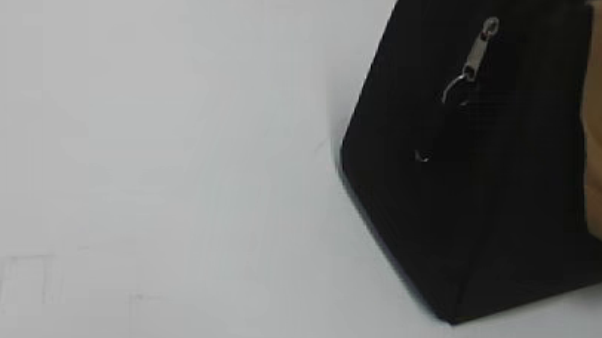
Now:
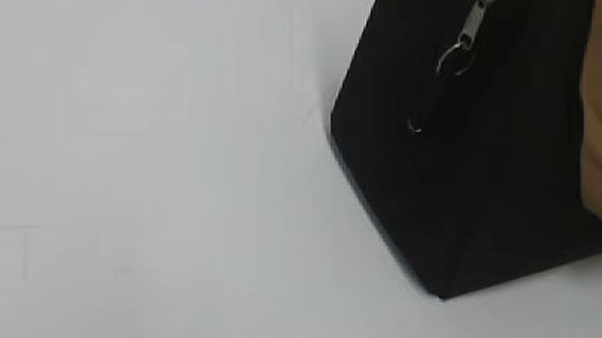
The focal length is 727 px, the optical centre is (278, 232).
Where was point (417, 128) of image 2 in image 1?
[424, 157]
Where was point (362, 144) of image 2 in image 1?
[371, 175]
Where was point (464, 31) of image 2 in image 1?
[468, 63]
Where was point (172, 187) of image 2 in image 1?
[187, 218]
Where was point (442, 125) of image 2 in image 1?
[448, 153]
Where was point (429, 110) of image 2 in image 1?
[435, 140]
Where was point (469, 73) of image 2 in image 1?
[473, 103]
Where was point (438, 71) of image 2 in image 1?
[443, 102]
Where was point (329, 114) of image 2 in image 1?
[339, 148]
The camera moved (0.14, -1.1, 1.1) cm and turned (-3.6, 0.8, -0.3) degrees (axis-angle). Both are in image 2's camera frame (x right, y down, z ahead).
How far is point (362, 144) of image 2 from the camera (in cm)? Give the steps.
Same point in image 1: (371, 175)
Lens distortion: small
With the camera's turn undone = (371, 175) rotated by (3.6, -0.8, 0.3) degrees = (362, 129)
Disparity in y = 129 - 144 = -15 px
Pixels from centre = 129 - 232 = -103 px
Depth = (focal length * move down - pixels from centre * move ahead) / disparity = (727 * (-1.1) - (-103) * 1.1) / (-15) = (-799.7 - (-113.3)) / (-15) = -686.4 / (-15) = 45.8 cm
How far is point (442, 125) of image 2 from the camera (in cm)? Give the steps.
Same point in image 1: (448, 153)
Lens distortion: small
With the camera's turn undone = (448, 153) rotated by (3.6, -0.8, 0.3) degrees = (439, 108)
Disparity in y = 108 - 125 = -17 px
Pixels from centre = 108 - 232 = -124 px
Depth = (focal length * move down - pixels from centre * move ahead) / disparity = (727 * (-1.1) - (-124) * 1.1) / (-17) = (-799.7 - (-136.4)) / (-17) = -663.3 / (-17) = 39.0 cm
